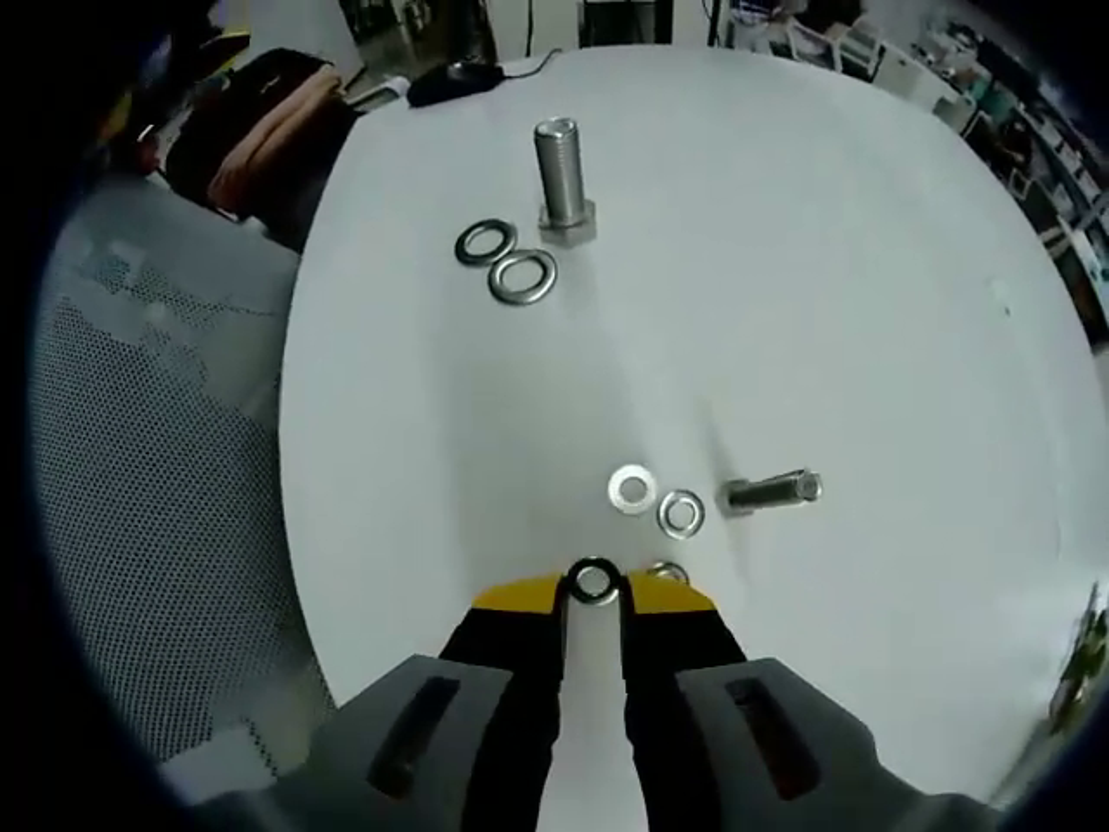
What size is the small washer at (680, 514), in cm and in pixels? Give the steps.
Physical span ≈ 1.9 cm
Endpoints: (668, 533), (694, 494)
Apparent span = sqrt((694 - 668)^2 + (533 - 494)^2) = 47 px
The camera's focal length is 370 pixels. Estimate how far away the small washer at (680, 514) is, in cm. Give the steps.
Distance from the camera = focal length * physical span / apparent span = 370 * 1.9 / 47 = 15.0 cm
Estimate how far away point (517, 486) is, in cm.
15.0
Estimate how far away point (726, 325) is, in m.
0.16
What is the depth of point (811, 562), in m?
0.13
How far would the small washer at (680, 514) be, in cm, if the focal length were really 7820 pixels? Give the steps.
Distance from the camera = focal length * physical span / apparent span = 7820 * 1.9 / 47 = 316.1 cm
